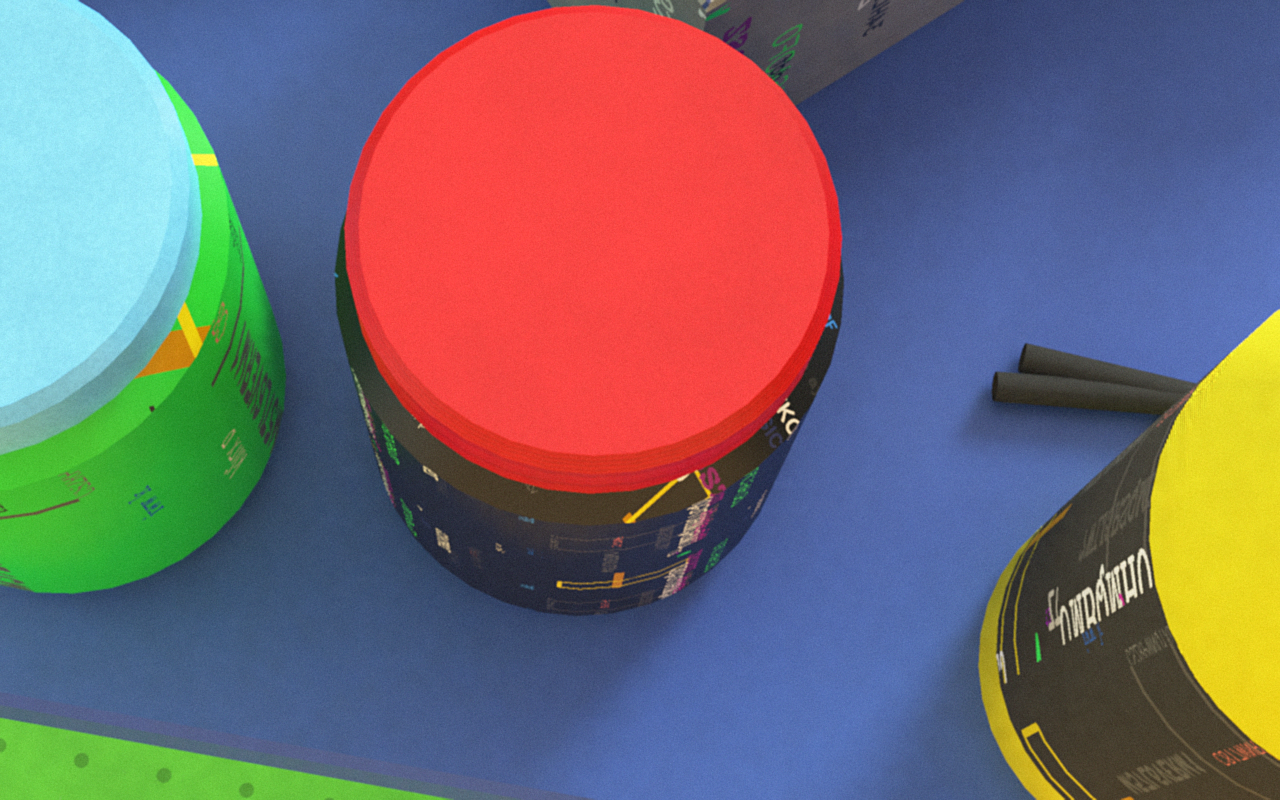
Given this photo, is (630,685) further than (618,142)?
Yes

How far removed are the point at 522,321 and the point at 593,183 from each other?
0.022 m

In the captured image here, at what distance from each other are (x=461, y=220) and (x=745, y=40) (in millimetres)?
83

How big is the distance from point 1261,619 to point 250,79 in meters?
0.223

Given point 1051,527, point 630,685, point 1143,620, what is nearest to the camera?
point 1143,620

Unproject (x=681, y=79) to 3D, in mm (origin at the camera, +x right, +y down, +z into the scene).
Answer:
(6, -44, 290)

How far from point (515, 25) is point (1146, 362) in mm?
151

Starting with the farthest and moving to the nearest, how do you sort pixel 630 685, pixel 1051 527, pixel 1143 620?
pixel 630 685 → pixel 1051 527 → pixel 1143 620

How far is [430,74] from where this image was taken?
0.946 ft

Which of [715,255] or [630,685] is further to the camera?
[630,685]

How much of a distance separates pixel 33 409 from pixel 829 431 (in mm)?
154

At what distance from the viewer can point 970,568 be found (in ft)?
1.229

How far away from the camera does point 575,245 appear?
0.928 ft

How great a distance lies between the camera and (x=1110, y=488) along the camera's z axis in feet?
0.977

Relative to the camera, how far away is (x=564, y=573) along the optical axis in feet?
1.074

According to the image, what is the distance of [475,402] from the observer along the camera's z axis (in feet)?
0.907

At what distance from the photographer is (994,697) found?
1.180 feet

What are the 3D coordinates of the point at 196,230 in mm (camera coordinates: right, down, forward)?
(-60, -23, 290)

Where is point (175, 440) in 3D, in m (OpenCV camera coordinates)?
(-0.068, 0.006, 0.311)

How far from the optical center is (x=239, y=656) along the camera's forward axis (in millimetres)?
364

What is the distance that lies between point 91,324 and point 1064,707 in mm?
152

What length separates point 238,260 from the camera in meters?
0.311

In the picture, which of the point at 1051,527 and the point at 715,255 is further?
the point at 1051,527
